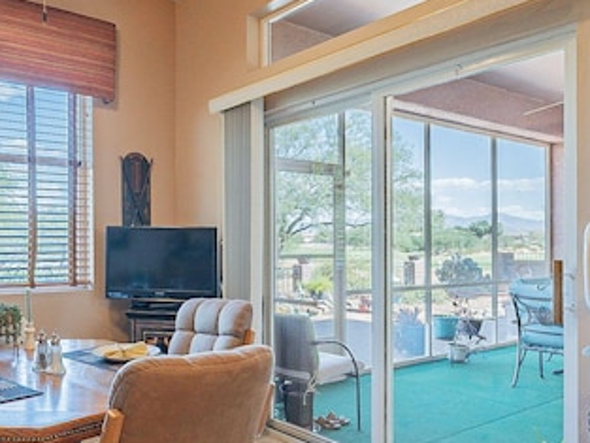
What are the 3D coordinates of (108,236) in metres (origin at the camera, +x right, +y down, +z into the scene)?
(-1.39, 0.11, 3.80)

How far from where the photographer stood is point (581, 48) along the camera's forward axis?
8.19ft

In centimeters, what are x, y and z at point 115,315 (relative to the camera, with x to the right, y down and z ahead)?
(-141, 74, 400)

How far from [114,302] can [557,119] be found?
3.02 meters

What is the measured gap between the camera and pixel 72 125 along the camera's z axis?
12.6 ft

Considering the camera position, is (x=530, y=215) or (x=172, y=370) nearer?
(x=172, y=370)

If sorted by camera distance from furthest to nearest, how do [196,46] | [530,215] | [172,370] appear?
1. [196,46]
2. [530,215]
3. [172,370]

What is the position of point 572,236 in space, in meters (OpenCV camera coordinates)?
(1.09, 0.07, 2.52)

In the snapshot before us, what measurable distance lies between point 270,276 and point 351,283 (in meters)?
0.66

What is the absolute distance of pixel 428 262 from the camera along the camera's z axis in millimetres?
3392

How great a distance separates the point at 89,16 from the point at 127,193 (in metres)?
1.37

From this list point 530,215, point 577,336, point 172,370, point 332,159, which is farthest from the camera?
point 332,159

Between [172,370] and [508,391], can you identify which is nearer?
[172,370]

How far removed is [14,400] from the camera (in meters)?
1.62

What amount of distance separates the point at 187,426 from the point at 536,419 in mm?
2257

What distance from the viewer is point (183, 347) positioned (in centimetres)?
267

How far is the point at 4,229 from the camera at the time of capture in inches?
136

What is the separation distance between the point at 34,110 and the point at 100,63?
2.10 feet

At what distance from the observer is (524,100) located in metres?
2.99

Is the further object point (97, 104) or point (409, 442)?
point (97, 104)

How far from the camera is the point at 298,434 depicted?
3654 mm

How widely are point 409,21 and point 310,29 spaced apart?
0.94 meters

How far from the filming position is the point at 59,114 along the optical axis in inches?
149
